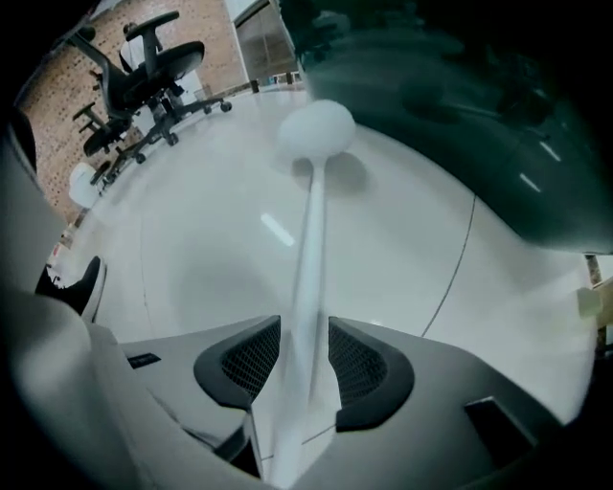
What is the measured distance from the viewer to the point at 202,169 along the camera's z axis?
1.862 ft

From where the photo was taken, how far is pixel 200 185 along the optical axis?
0.526m

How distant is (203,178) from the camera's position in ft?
1.772

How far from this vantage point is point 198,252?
41.0cm

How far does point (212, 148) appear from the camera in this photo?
2.074 ft

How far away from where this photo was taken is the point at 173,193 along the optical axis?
538mm

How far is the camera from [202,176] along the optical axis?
54.7cm

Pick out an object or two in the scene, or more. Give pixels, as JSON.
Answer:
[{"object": "handle", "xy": [305, 278]}]
